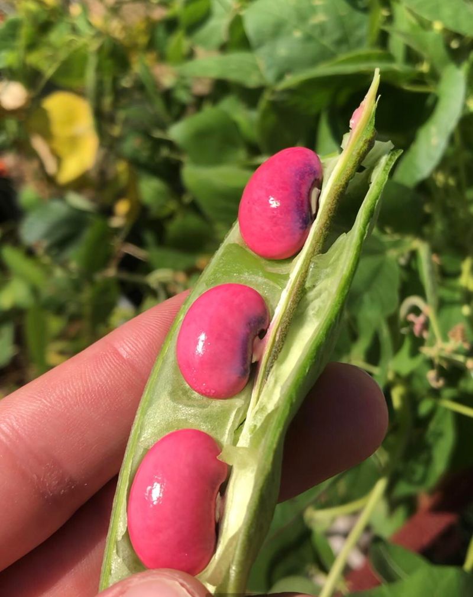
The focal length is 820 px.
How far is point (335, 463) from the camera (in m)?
0.174
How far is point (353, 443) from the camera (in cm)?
17.0
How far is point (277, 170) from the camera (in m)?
0.137
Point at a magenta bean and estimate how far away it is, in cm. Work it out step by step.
Location: (177, 502)
Edges: (166, 567), (188, 429)
Size in the image = sqrt((188 - 166)**2 + (567 - 429)**2) = 140 px
Real size ~ 2.1 cm
Distance from the camera = focal length * real size / size in the image = 820 * 2.1 / 140 = 12.3 cm
